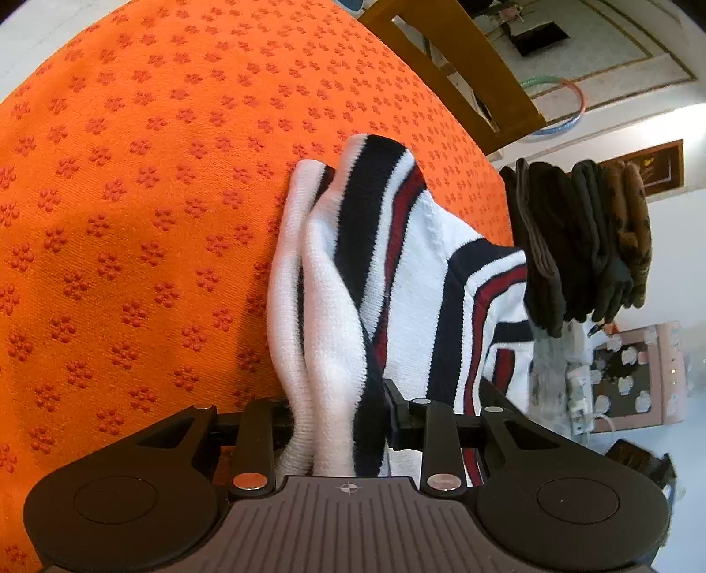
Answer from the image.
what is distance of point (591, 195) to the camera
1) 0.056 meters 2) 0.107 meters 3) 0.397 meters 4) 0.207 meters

3)

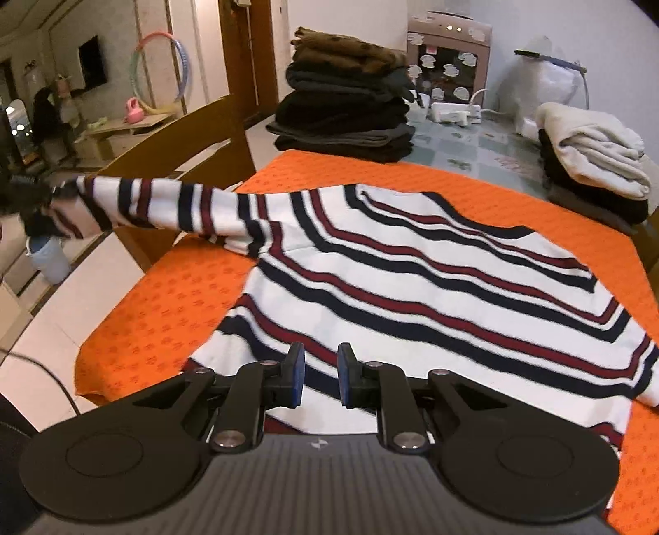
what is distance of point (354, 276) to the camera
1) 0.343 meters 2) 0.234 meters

1)

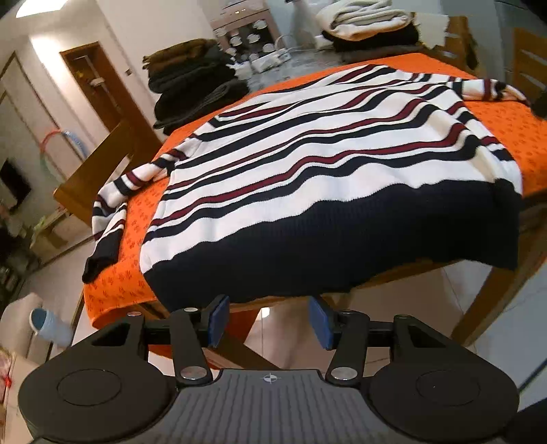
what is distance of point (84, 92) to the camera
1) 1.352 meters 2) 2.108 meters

2)

